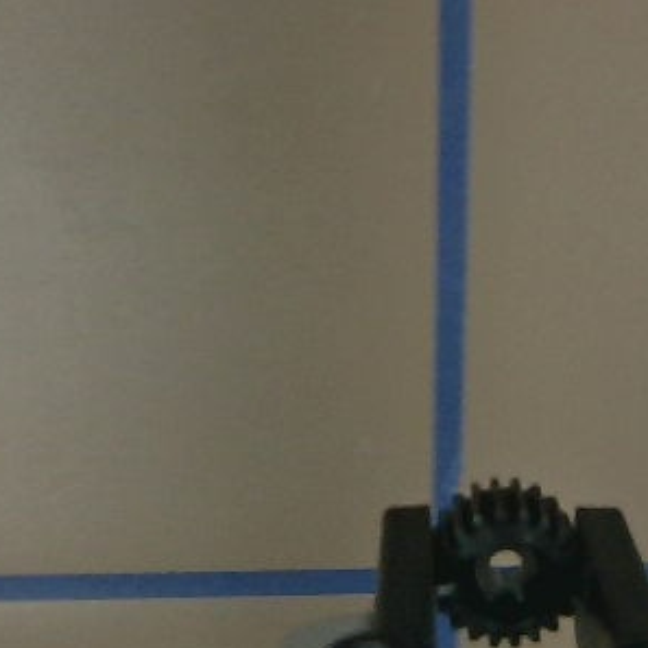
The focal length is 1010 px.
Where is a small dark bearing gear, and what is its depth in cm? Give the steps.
Pixel: (507, 546)
Edge pixels: (502, 487), (512, 643)
Span in pixels = √((512 − 502)² + (643 − 487)²) = 156 px
Actual span ≈ 2.3 cm
Depth = focal length × actual span / span in pixels = 1010 × 2.3 / 156 = 14.9 cm
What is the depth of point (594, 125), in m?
0.317
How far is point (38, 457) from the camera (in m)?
0.337
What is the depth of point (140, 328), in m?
0.327
